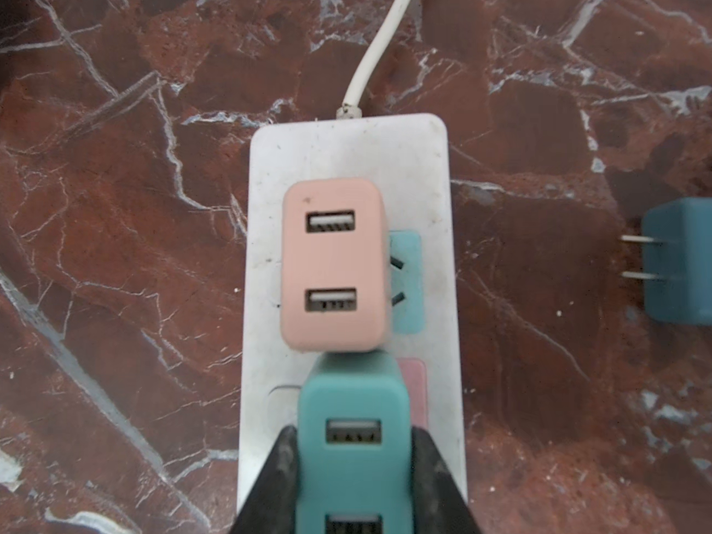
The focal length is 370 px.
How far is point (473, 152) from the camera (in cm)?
16.8
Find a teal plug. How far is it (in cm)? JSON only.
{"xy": [354, 522], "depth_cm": 8.0}
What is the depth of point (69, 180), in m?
0.19
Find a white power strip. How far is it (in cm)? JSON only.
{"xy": [390, 150], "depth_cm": 14.2}
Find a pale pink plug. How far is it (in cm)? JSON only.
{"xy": [336, 309], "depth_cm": 8.9}
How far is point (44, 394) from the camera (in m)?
0.17
